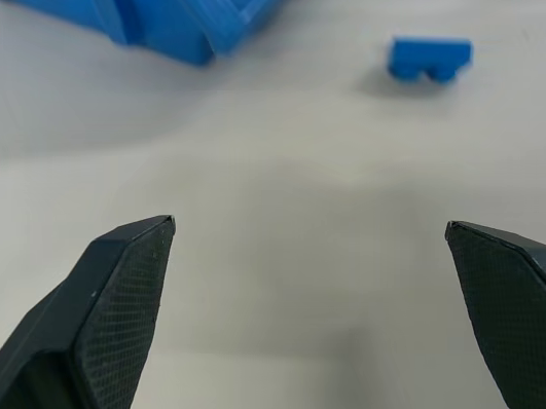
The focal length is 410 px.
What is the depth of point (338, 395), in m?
0.10
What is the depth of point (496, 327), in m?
0.08
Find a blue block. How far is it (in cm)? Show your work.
Pixel: (430, 59)
Opposite edges: (389, 58), (470, 62)
Size in the image = √((470 - 389)² + (62 - 58)²) = 81 px
True size ≈ 3.2 cm
Distance from the camera = focal length × true size / size in the image = 410 × 3.2 / 81 = 16.2 cm
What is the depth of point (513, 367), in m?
0.07
